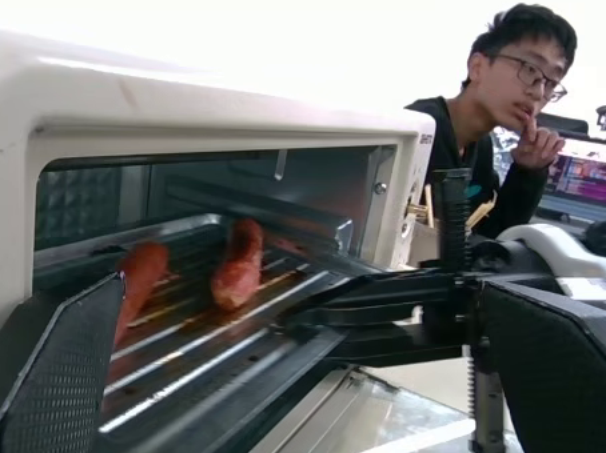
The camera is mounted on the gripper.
Query: Along the viewing direction, how far away is the sausage tray at 196,337 (inches)? Number only.
Result: 8.4
Query: Tell me if pixel 387,444 is farther away than pixel 18,369. Answer yes or no.
Result: yes
Query: Does pixel 394,421 lie farther from the camera than pixel 579,259? Answer yes or no.
Result: yes
